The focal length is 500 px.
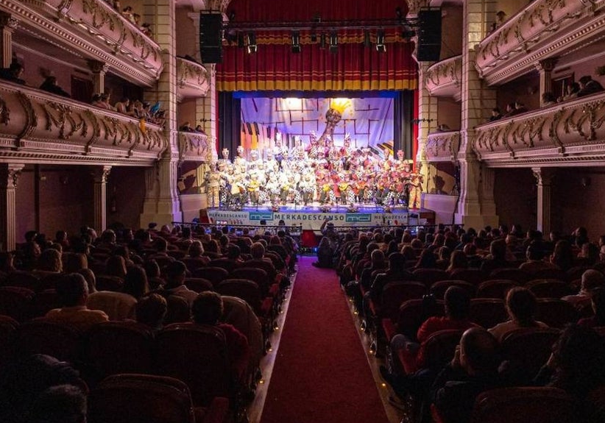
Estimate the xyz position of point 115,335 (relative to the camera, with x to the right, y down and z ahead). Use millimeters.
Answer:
(-1060, 697, 2869)

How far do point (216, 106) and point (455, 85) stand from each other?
935cm

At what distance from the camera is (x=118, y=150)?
39.9 feet

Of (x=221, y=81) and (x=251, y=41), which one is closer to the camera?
(x=251, y=41)

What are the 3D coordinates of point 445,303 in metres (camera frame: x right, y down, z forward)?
(0.97, 0.62, 3.48)

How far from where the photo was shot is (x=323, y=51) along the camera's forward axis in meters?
20.0

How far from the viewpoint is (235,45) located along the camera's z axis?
19.8 meters

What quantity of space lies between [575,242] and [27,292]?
8.51 metres

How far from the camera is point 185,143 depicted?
16.8 metres

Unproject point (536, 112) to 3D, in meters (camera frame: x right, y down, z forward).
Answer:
(5.00, -2.13, 10.82)

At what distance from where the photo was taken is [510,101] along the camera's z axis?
53.2ft

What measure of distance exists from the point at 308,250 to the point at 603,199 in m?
7.33

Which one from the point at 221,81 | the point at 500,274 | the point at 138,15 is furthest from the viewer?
the point at 221,81

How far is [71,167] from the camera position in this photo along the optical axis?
13992mm

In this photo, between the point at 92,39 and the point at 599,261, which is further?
the point at 92,39

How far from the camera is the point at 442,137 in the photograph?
56.3 feet

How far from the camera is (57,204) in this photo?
1327 cm

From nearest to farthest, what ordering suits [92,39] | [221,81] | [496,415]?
[496,415], [92,39], [221,81]

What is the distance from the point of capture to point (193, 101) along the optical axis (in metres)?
19.6

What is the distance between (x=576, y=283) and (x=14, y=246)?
8348 mm

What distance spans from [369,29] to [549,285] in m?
15.6

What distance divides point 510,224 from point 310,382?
1296cm

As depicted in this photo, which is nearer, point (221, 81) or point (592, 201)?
point (592, 201)
